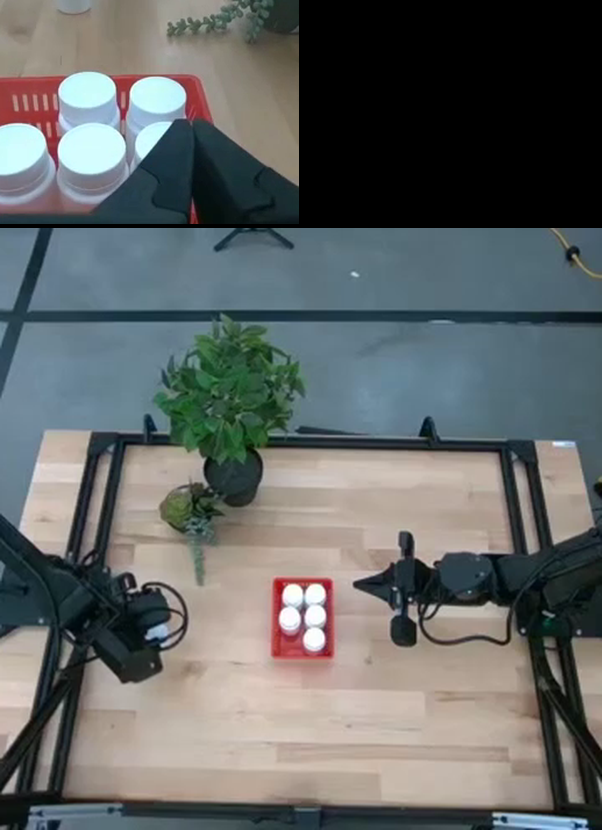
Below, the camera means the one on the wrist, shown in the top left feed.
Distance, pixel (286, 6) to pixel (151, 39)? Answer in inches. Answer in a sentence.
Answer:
It comes to 5.9 inches.
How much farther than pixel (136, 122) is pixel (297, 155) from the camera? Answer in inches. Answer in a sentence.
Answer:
The gap is 2.4 inches.
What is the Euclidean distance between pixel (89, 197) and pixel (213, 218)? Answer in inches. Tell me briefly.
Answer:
~5.3 inches
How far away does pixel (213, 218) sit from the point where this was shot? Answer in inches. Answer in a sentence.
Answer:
It's roughly 3.3 inches from the lens.
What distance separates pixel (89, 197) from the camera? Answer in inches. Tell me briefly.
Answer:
8.1 inches or so.
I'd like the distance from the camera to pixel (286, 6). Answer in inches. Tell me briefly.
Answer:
15.6 inches or so.
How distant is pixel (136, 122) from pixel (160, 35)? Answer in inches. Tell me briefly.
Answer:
Approximately 8.2 inches.
